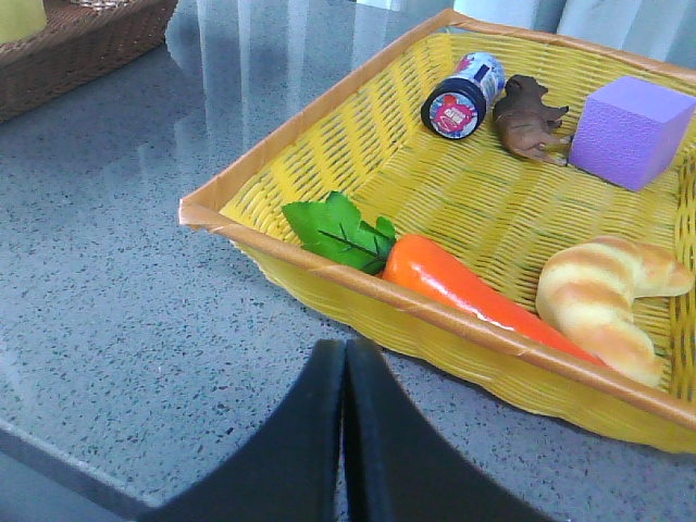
**Question:** Report the depth value at the spot at pixel <580, 468>. Report lengths in cm. Leave out the unit.
**Answer:** 26.1

**Question:** What's the 3D distance the spot at pixel <580, 468> to the spot at pixel <288, 482>? Report lengths in cm. Leave out the unit.
**Answer:** 24.4

**Question:** How far off is the spot at pixel <609, 481> from the spot at pixel <685, 283>? Report lengths in cm. Leave out the unit.
**Answer:** 13.6

**Question:** How far is the spot at pixel <685, 283> from me, looking through this camera? Report lengths in cm. Leave out the unit.
**Answer:** 32.4

